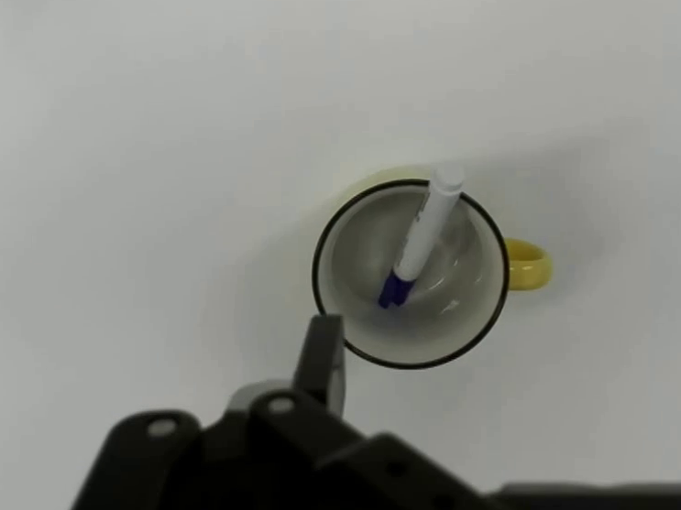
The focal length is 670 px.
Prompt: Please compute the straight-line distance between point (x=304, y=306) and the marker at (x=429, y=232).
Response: Just about 124mm.

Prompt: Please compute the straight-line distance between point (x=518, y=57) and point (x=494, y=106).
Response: Just about 30mm.

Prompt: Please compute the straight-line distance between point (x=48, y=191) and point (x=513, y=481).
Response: Just about 345mm.

